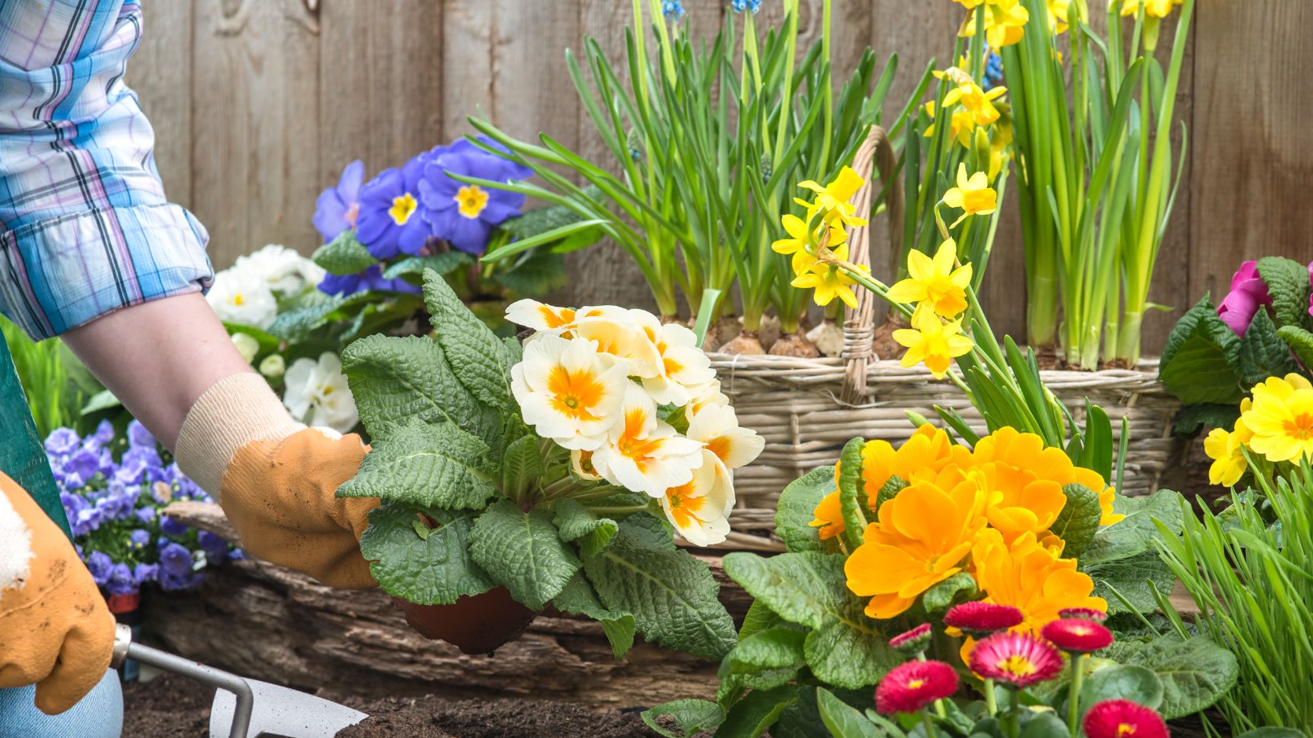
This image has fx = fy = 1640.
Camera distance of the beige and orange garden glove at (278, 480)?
83.0 cm.

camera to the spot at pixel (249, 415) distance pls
86.5 cm.

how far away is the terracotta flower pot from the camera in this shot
79.0 cm.

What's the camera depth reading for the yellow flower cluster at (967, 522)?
65.8 cm.

